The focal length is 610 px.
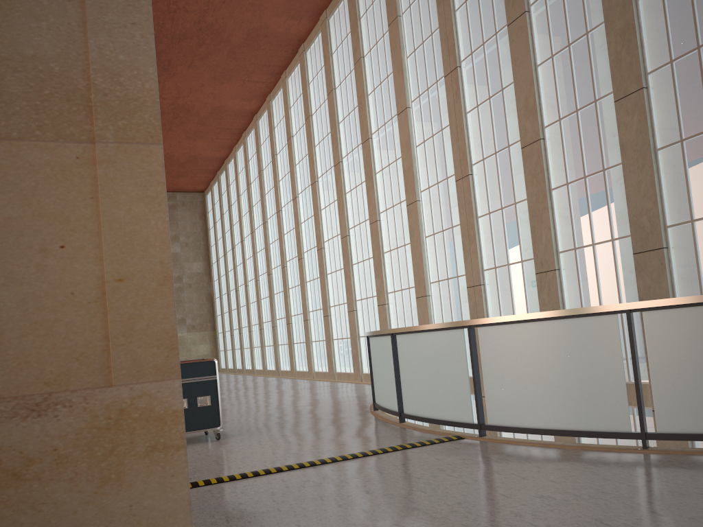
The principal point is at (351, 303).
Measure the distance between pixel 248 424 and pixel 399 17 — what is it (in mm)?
16726

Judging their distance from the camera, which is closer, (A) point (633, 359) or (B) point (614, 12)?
(A) point (633, 359)

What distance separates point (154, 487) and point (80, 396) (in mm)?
965

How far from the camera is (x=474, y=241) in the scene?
19.1 metres

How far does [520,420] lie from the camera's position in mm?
8428

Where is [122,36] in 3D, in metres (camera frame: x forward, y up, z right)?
(5.32, 2.33, -2.00)

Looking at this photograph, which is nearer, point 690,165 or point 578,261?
point 690,165

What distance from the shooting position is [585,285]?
49.8 ft

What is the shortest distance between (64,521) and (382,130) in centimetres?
2200

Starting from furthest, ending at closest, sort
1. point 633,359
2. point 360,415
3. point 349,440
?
point 360,415
point 349,440
point 633,359

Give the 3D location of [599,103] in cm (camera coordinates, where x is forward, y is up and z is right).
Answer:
(1440, 474, 588)

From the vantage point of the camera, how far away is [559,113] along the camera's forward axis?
51.1ft

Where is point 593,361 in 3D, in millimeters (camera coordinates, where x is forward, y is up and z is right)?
(7619, -736, 3035)

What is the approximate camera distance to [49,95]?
5.07 metres

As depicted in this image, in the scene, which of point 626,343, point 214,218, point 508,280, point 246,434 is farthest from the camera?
point 214,218

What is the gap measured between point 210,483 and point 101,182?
4142mm

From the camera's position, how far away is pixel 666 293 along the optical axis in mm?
12895

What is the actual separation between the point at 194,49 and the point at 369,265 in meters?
15.3

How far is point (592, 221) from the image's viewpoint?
1483cm

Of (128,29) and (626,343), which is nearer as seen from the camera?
(128,29)

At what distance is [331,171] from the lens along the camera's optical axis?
97.7ft

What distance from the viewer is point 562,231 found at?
15.8 metres

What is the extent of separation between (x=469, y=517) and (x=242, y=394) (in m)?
17.6
